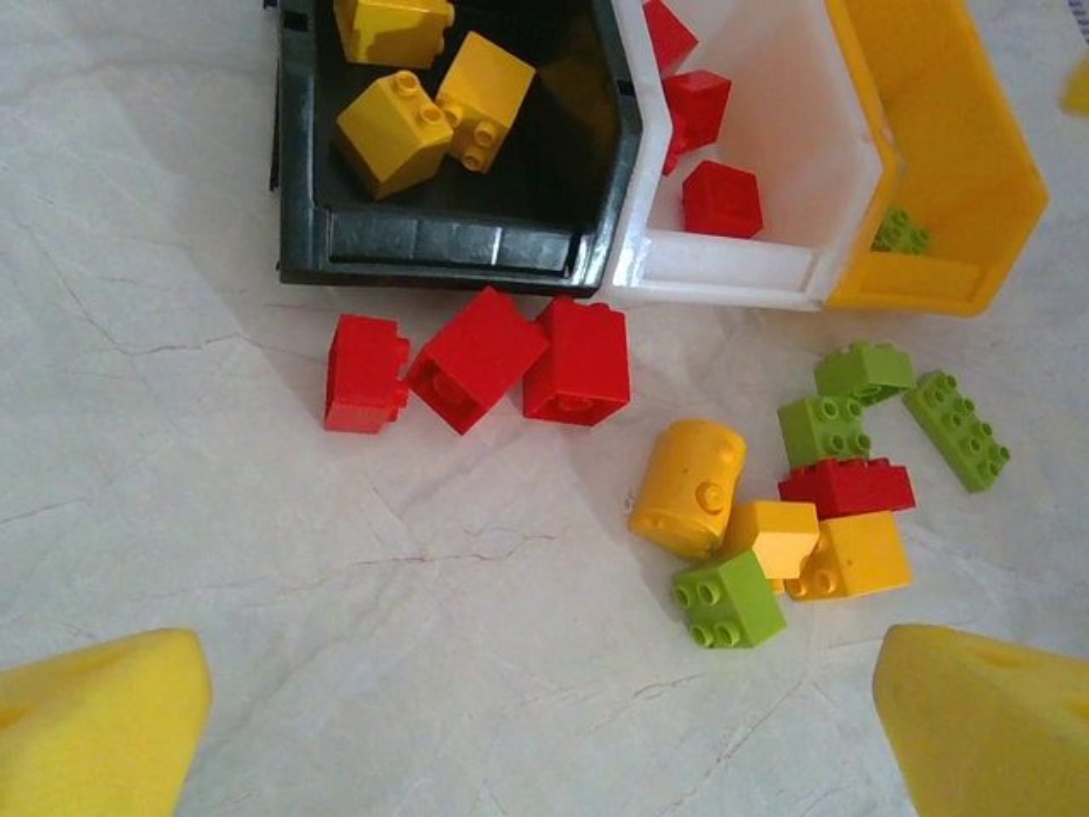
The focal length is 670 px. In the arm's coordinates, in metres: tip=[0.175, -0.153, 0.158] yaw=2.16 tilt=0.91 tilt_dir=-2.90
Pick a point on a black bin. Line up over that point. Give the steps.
Black bin: at (444, 247)
Going straight down, the gripper lands at: (357, 672)
Gap right in the picture ≈ 0.010 m
Gap up in the picture ≈ 0.141 m
Picture right, in the arm's axes = (cos(yaw), sin(yaw)) = (cos(2.16), sin(2.16)) = (-0.556, 0.831)
Picture up, in the arm's axes = (-sin(yaw), cos(yaw)) = (-0.831, -0.556)
Move = gap right · picture right + gap up · picture up = 0.010 · (-0.556, 0.831) + 0.141 · (-0.831, -0.556) = (-0.123, -0.070) m
Goal = tip + move = (0.175, -0.153) + (-0.123, -0.070) = (0.052, -0.223) m
Distance to move = √((-0.123)² + (-0.070)²) = 0.142 m
Already lined up (within 0.02 m)? 0.142 ≥ 0.02, so no
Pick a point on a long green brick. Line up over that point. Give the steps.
Long green brick: at (957, 431)
Going straight down, the gripper lands at: (357, 672)
Gap right in the picture ≈ 0.300 m
Gap up in the picture ≈ 0.119 m
Picture right, in the arm's axes = (cos(yaw), sin(yaw)) = (cos(2.16), sin(2.16)) = (-0.556, 0.831)
Picture up, in the arm's axes = (-sin(yaw), cos(yaw)) = (-0.831, -0.556)
Move = gap right · picture right + gap up · picture up = 0.300 · (-0.556, 0.831) + 0.119 · (-0.831, -0.556) = (-0.266, 0.183) m
Goal = tip + move = (0.175, -0.153) + (-0.266, 0.183) = (-0.091, 0.030) m
Distance to move = √((-0.266)² + 0.183²) = 0.323 m
Already lined up (within 0.02 m)? 0.323 ≥ 0.02, so no
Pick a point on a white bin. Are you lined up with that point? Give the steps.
White bin: at (715, 262)
Going straight down, the gripper lands at: (357, 672)
Gap right in the picture ≈ 0.125 m
Gap up in the picture ≈ 0.160 m
Picture right, in the arm's axes = (cos(yaw), sin(yaw)) = (cos(2.16), sin(2.16)) = (-0.556, 0.831)
Picture up, in the arm's axes = (-sin(yaw), cos(yaw)) = (-0.831, -0.556)
Move = gap right · picture right + gap up · picture up = 0.125 · (-0.556, 0.831) + 0.160 · (-0.831, -0.556) = (-0.202, 0.015) m
Goal = tip + move = (0.175, -0.153) + (-0.202, 0.015) = (-0.027, -0.138) m
Distance to move = √((-0.202)² + 0.015²) = 0.203 m
Lined up (within 0.02 m)? 0.203 ≥ 0.02, so no
